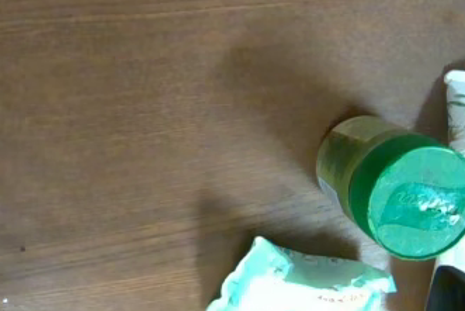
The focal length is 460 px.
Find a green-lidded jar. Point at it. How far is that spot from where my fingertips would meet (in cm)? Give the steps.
Where the fingertips would meet: at (202, 294), depth ~ 9.5 cm
Green-lidded jar: at (399, 182), depth ~ 23.9 cm
Forward = object depth - fingertip depth = 23.9 - 9.5 = 14.4 cm
Right of the fingertips ~ 10.2 cm
Down from the fingertips ~ -0.8 cm
Straight-line distance = sqrt(forward**2 + right**2 + down**2) = sqrt(14.4**2 + 10.2**2 + (-0.8)**2) = 17.7 cm
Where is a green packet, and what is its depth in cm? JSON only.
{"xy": [304, 296], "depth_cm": 30.0}
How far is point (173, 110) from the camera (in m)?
0.30
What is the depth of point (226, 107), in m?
0.31
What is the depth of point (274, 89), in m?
0.31
